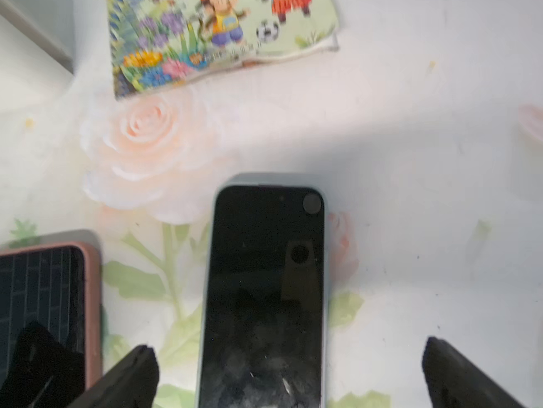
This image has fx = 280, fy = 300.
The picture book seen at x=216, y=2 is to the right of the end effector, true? no
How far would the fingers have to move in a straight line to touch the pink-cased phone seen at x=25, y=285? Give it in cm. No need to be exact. roughly 18 centimeters
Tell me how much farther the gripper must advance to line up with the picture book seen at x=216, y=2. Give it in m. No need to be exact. roughly 0.19 meters
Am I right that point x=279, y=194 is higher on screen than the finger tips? yes
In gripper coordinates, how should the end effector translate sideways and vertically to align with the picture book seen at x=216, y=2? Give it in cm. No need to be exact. left 5 centimeters, up 11 centimeters
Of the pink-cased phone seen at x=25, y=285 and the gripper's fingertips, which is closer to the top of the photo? the pink-cased phone seen at x=25, y=285
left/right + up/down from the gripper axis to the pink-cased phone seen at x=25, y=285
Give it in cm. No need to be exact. left 16 centimeters, down 4 centimeters
